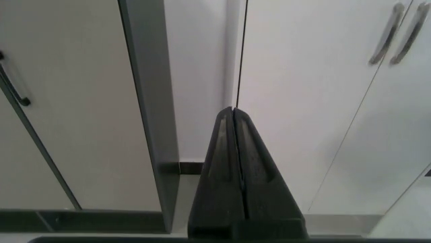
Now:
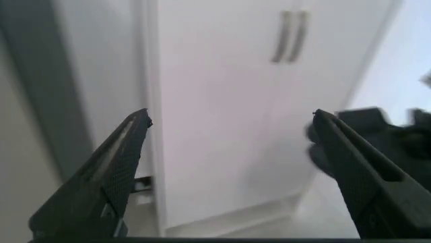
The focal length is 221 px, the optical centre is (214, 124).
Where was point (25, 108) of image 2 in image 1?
[131, 70]
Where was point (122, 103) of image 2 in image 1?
[206, 89]
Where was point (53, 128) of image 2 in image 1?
[148, 95]
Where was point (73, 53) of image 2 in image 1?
[172, 38]
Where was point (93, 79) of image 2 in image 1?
[185, 64]
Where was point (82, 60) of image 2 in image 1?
[178, 45]
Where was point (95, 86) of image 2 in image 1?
[186, 70]
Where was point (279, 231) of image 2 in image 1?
out of view
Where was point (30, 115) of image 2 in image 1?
[134, 77]
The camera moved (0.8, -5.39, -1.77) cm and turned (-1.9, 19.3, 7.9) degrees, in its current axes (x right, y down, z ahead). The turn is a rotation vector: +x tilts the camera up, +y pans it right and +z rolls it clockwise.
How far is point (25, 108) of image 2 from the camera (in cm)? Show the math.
In image 1: (131, 70)
Lens distortion: small
With the camera's turn undone = (131, 70) rotated by (1.9, -19.3, -7.9) degrees = (18, 70)
Parallax in y = 70 - 108 = -38 px
Pixels from centre = 70 - 124 = -54 px
Depth = (focal length * move down - pixels from centre * move ahead) / parallax = (221 * (-5.39) - (-54) * (-1.77)) / (-38) = (-1191.19 - 95.58) / (-38) = -1286.77 / (-38) = 33.9 cm
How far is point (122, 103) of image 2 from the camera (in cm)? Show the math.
In image 1: (206, 89)
Lens distortion: small
With the camera's turn undone = (206, 89) rotated by (1.9, -19.3, -7.9) degrees = (122, 85)
Parallax in y = 85 - 103 = -18 px
Pixels from centre = 85 - 124 = -39 px
Depth = (focal length * move down - pixels from centre * move ahead) / parallax = (221 * (-5.39) - (-39) * (-1.77)) / (-18) = (-1191.19 - 69.03) / (-18) = -1260.22 / (-18) = 70.0 cm
